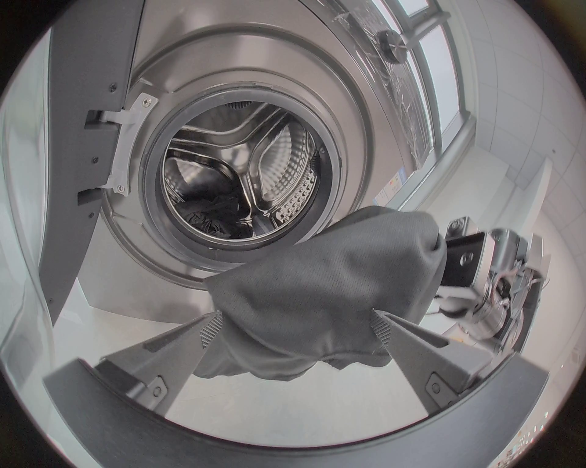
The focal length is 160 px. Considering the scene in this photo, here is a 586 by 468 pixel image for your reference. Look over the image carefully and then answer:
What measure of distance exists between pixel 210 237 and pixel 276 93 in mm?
301

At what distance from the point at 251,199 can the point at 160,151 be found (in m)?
0.42

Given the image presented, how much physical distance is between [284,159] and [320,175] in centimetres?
26.4

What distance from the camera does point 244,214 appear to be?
22.82 inches

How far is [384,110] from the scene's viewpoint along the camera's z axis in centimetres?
19.1

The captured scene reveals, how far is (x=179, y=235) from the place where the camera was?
0.25 meters

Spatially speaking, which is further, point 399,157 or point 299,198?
point 299,198

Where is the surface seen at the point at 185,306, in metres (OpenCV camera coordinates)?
(-0.266, 0.180, 0.324)

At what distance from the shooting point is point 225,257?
12.48 inches

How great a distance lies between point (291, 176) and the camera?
0.56 m

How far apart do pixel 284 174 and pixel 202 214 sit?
1.012ft

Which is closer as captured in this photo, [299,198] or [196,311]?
[196,311]

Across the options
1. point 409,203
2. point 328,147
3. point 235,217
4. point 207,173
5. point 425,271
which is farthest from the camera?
point 409,203

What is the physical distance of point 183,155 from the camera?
1.210ft

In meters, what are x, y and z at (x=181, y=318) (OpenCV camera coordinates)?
(-0.308, 0.233, 0.348)

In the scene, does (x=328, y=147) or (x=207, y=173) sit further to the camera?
(x=207, y=173)

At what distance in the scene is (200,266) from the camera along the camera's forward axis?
0.27 m

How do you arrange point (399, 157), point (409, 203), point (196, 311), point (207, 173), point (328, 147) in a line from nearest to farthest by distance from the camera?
point (328, 147) < point (399, 157) < point (196, 311) < point (207, 173) < point (409, 203)

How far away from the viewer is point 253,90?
13.4 centimetres

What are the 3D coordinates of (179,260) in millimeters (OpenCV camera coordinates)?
(-208, 48, 252)

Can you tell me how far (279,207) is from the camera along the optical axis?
1.974 ft

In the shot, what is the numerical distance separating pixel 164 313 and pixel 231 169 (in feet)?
1.47

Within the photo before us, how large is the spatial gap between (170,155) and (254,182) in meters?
0.28
